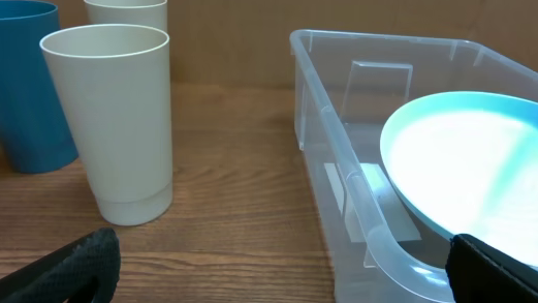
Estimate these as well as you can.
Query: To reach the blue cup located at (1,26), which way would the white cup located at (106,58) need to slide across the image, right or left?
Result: Left
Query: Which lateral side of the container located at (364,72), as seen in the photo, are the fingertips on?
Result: Left
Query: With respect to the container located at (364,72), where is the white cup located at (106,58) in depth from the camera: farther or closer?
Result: Closer
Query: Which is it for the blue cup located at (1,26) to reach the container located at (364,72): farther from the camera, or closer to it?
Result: Farther
